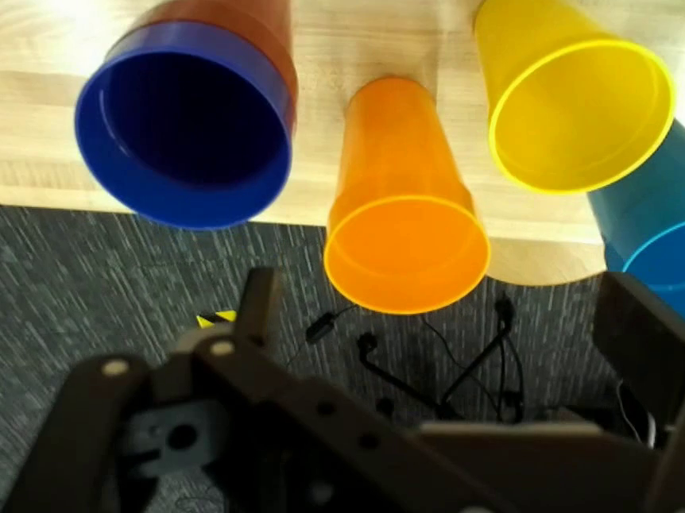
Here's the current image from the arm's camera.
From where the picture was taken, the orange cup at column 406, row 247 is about 364 millimeters away.
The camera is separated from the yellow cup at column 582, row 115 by 332 millimeters.
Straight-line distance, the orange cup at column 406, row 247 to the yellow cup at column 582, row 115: 126 millimeters.
